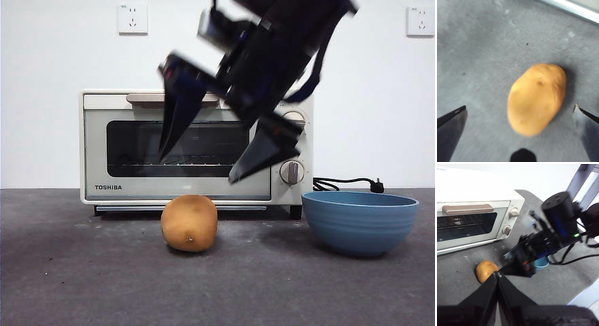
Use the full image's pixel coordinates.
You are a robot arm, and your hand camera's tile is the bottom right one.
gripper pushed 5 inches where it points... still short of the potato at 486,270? yes
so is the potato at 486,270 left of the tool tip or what yes
